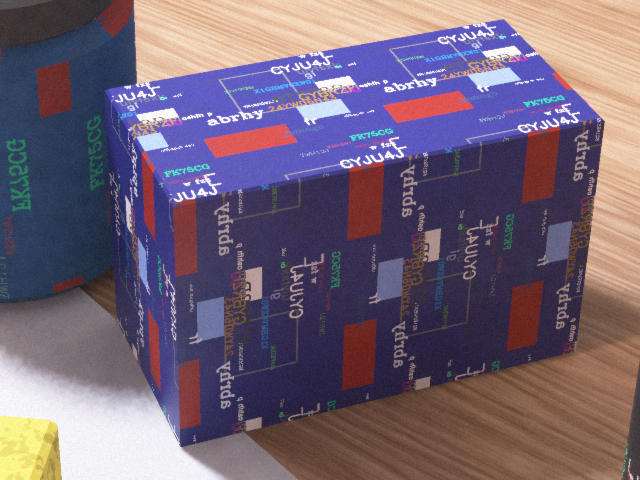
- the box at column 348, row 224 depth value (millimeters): 490
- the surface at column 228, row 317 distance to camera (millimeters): 492
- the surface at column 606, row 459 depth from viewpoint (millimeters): 513
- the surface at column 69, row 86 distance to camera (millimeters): 524
